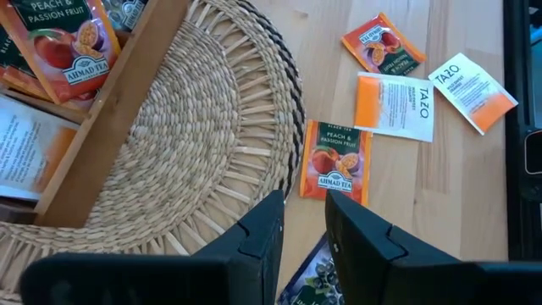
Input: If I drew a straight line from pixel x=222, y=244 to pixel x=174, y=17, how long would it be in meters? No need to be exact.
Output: 0.27
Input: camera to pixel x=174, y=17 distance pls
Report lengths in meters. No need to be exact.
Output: 0.27
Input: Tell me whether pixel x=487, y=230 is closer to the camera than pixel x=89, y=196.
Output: nope
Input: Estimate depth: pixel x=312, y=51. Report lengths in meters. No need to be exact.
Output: 0.30
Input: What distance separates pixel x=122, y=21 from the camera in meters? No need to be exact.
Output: 0.25
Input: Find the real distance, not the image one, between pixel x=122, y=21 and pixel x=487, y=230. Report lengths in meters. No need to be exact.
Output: 0.40
